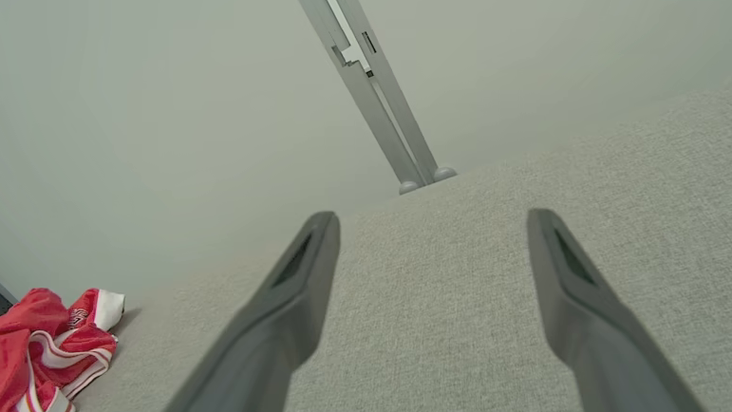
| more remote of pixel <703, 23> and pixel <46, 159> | Pixel <46, 159>. |
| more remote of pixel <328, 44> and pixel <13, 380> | Pixel <328, 44>. |
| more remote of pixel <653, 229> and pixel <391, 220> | Pixel <391, 220>. |
